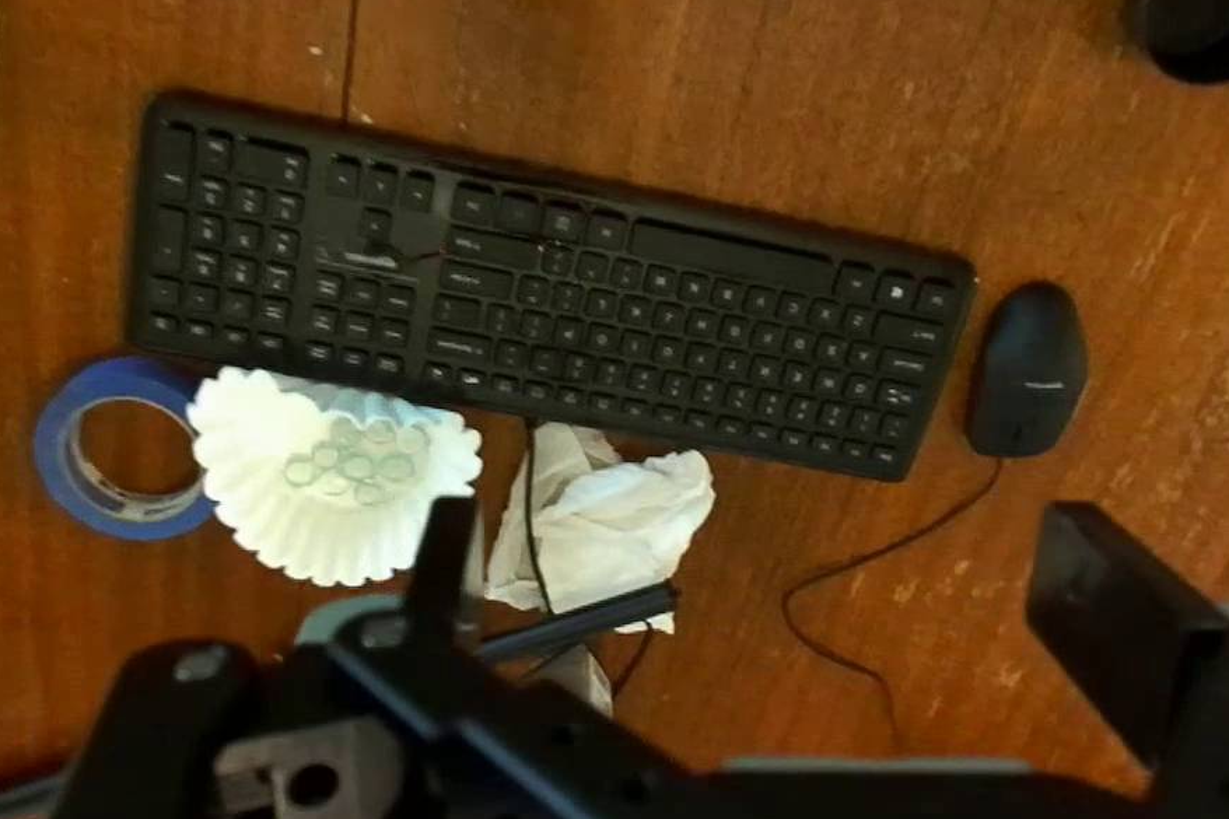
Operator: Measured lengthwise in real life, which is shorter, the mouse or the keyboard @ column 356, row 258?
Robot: The mouse.
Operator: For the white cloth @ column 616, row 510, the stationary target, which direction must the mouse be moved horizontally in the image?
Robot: Left.
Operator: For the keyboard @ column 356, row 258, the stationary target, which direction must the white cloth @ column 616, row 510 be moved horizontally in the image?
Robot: Left.
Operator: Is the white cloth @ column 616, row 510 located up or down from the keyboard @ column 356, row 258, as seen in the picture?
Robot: Down.
